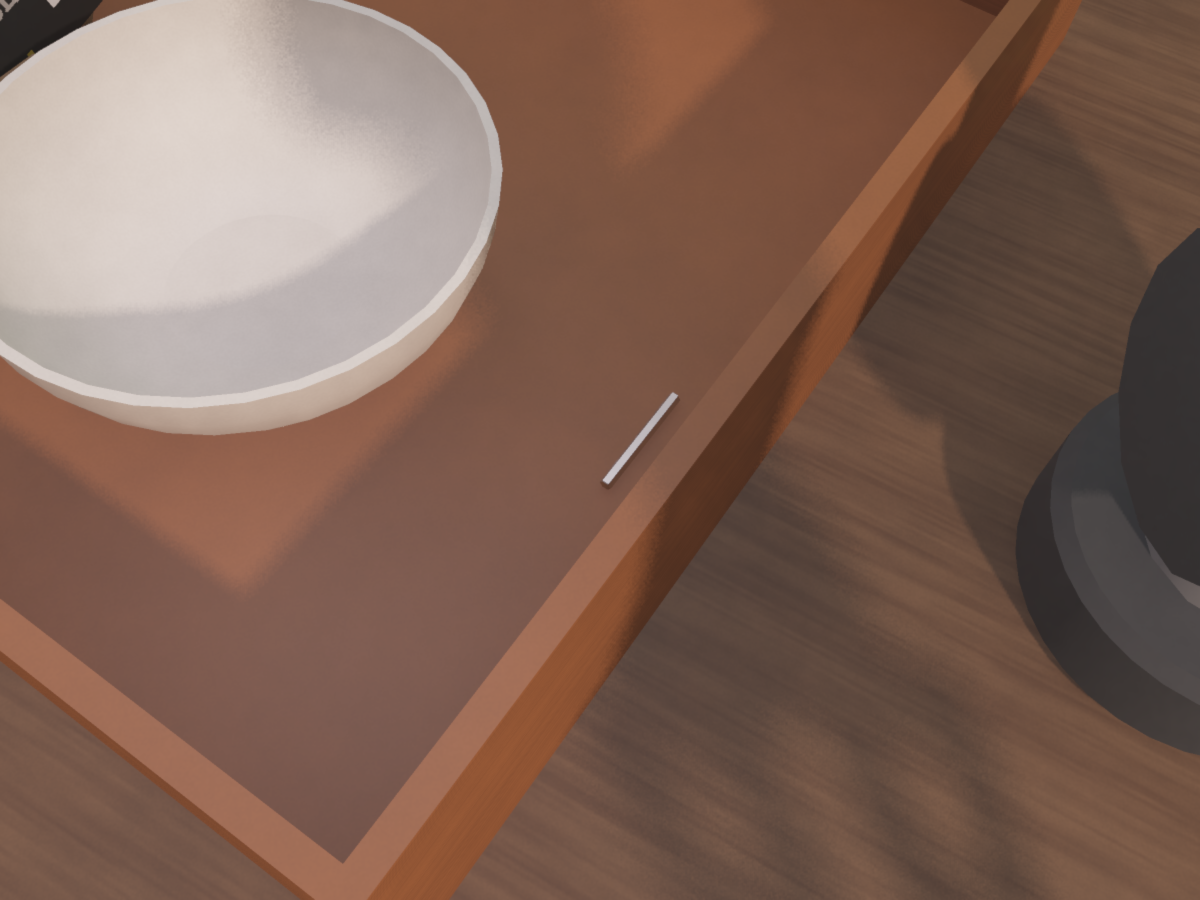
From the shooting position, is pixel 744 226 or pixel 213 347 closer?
pixel 213 347

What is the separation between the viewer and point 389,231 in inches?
14.83

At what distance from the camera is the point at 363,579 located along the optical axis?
0.323m

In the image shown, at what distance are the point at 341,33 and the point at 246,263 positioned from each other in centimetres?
7.8

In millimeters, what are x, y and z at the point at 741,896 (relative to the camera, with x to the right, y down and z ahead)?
(35, 109, 287)

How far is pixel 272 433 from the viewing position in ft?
1.132

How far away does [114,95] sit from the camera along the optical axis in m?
0.365

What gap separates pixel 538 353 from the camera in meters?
0.363

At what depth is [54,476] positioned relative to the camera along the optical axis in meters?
0.335

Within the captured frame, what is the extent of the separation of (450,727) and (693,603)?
112 millimetres

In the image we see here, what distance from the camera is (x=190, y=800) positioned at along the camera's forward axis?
221mm

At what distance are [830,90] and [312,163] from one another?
0.187 meters

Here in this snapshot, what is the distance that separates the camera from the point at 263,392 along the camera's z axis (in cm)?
28.8

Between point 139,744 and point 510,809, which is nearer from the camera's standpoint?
point 139,744

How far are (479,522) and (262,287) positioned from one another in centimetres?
10.7

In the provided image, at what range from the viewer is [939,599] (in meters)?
0.329

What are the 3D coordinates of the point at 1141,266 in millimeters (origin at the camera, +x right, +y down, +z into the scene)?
(182, -62, 393)

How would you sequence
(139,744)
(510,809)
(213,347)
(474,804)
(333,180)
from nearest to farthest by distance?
1. (139,744)
2. (474,804)
3. (510,809)
4. (213,347)
5. (333,180)

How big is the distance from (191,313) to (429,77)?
0.338ft

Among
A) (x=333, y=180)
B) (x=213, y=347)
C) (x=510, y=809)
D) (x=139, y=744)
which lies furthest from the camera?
(x=333, y=180)

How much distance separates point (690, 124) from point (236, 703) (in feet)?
0.811

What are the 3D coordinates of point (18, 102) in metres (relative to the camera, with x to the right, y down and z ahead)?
(-0.170, -0.101, 0.342)
